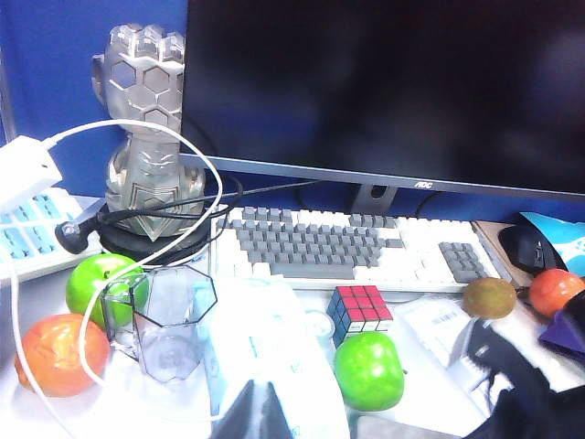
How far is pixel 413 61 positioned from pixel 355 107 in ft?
0.246

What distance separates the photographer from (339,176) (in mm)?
516

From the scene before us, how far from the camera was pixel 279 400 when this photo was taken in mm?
406

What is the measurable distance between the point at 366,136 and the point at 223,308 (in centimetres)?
26.1

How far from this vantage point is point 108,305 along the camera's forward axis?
411 mm

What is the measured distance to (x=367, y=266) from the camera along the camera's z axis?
1.968 feet

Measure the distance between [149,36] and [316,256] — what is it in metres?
0.341

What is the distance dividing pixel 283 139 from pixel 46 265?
28.3cm

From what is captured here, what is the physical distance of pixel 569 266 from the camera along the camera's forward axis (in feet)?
2.276

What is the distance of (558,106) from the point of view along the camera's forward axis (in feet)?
1.660

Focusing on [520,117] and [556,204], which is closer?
[520,117]

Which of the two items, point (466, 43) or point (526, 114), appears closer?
point (466, 43)

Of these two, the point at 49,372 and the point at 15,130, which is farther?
the point at 15,130

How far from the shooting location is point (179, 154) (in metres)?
0.457

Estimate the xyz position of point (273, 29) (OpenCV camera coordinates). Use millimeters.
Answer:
(-25, -181, 395)

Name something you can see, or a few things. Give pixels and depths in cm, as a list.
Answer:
- pale blue packet (266, 347): 44.8 cm
- keyboard (347, 241): 62.1 cm

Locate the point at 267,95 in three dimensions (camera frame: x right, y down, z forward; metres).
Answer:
(-0.034, -0.131, 0.435)

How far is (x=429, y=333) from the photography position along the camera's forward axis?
1.850ft
